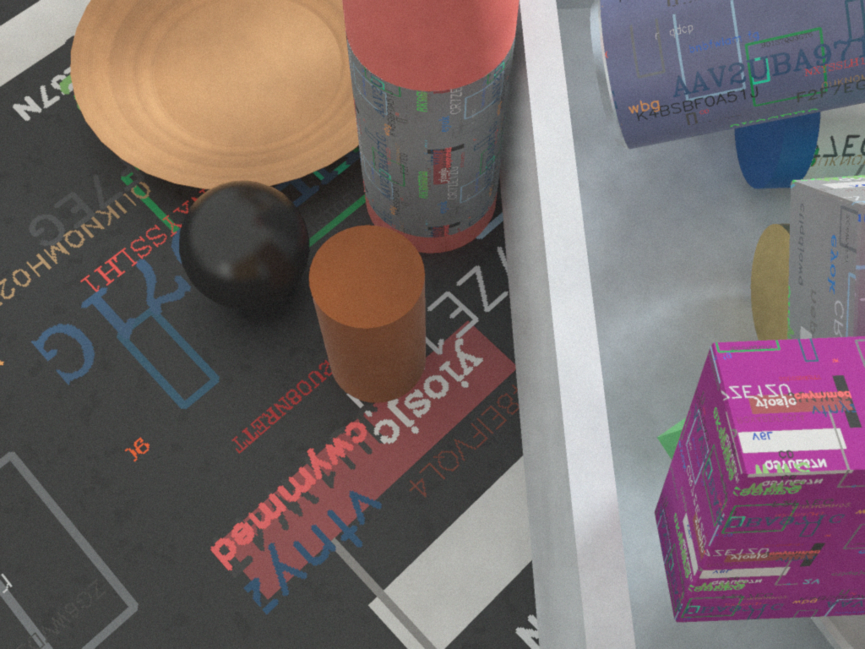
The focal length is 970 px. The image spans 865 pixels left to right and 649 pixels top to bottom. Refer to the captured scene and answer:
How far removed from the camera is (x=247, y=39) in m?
0.506

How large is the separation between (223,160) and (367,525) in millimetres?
190

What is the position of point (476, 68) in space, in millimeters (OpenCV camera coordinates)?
(15, -91, 343)

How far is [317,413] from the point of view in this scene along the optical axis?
1.397ft

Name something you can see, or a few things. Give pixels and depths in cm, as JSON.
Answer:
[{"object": "ball", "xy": [244, 244], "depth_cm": 40.0}, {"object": "plate", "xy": [217, 86], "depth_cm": 49.4}]

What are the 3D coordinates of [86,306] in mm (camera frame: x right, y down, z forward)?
(-160, -8, 447)

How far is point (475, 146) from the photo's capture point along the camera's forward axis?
389 millimetres

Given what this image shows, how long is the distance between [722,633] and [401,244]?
0.200 meters

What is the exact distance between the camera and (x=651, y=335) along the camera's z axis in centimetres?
43.8

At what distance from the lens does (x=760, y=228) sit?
18.15 inches

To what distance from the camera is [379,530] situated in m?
0.405

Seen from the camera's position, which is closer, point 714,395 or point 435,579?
point 714,395

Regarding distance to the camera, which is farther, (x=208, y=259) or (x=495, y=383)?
(x=495, y=383)

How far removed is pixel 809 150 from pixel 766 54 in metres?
0.078

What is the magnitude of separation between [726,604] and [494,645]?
0.402 feet

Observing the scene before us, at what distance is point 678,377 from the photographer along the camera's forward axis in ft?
1.410

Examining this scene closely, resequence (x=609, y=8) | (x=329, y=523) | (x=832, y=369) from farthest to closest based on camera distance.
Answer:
(x=329, y=523), (x=609, y=8), (x=832, y=369)

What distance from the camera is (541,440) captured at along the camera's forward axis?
1.165 feet
